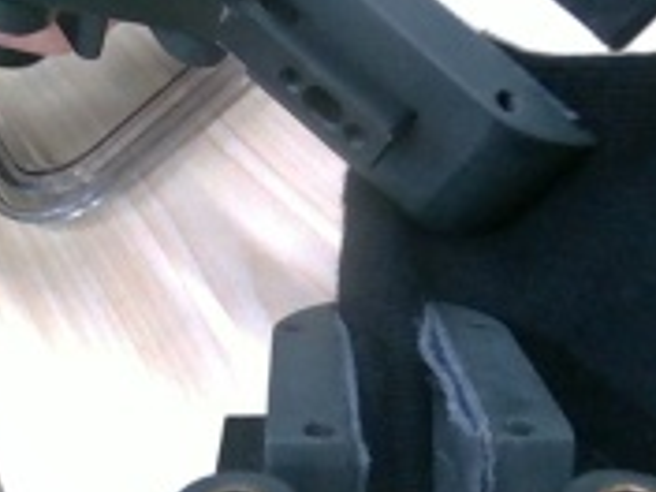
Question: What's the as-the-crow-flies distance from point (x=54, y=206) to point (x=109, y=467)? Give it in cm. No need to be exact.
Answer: approx. 7 cm

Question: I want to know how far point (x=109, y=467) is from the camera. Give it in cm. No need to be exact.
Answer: approx. 16 cm

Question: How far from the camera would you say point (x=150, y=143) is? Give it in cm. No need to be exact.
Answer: approx. 20 cm

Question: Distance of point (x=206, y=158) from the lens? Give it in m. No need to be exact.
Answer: approx. 0.19 m

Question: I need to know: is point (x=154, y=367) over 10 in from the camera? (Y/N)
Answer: N

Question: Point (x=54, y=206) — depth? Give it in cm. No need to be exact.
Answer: approx. 20 cm

